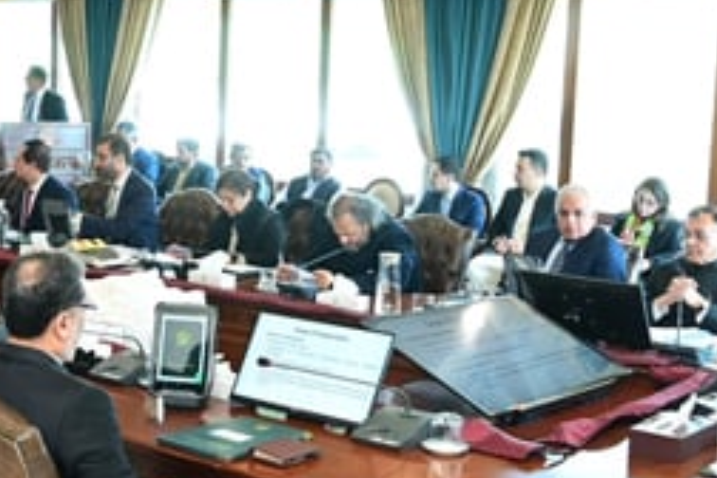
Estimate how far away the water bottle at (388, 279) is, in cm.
515.4
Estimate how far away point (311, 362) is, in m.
3.32
